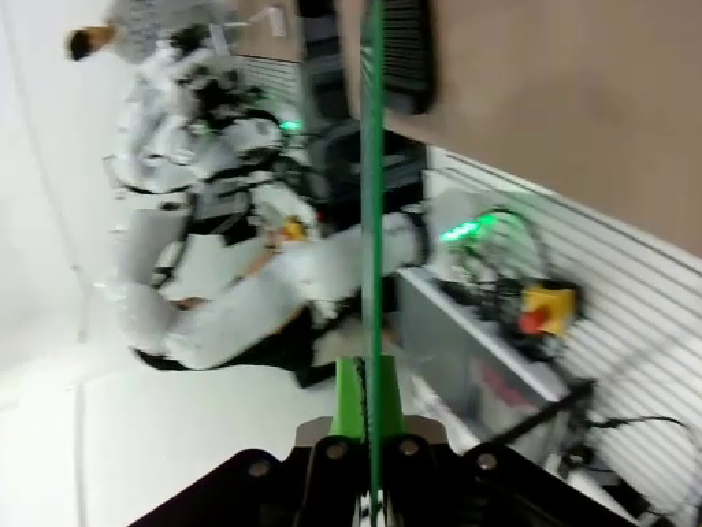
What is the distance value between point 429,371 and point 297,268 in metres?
0.627

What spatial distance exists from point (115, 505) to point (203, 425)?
87.0 cm

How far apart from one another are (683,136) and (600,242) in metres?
0.351

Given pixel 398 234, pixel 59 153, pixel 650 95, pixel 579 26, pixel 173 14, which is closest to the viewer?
pixel 650 95

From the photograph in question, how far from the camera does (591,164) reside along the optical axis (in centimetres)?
49.5

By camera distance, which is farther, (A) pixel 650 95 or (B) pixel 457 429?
(B) pixel 457 429

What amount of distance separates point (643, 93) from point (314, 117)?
1.604m

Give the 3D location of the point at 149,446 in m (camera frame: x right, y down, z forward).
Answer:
(-1.401, 1.285, 3.081)

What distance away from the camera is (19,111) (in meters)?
3.798

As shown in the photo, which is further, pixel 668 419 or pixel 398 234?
pixel 398 234

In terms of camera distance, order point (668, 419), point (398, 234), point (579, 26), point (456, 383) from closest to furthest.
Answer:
1. point (579, 26)
2. point (668, 419)
3. point (398, 234)
4. point (456, 383)

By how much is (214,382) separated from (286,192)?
1.944 meters

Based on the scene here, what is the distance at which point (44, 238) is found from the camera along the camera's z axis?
4482mm

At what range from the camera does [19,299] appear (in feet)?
15.060

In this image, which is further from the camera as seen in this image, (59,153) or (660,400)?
(59,153)

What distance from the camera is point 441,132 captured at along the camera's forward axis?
754 millimetres

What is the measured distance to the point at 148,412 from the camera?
337.1 centimetres

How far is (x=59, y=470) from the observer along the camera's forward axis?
2.873 m

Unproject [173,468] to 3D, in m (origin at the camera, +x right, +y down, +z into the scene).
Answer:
(-1.170, 1.358, 2.912)

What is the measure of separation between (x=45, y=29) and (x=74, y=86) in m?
0.652

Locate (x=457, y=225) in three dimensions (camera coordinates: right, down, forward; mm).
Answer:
(212, -76, 959)

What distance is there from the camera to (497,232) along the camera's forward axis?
36.68 inches

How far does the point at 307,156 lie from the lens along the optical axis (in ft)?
6.487
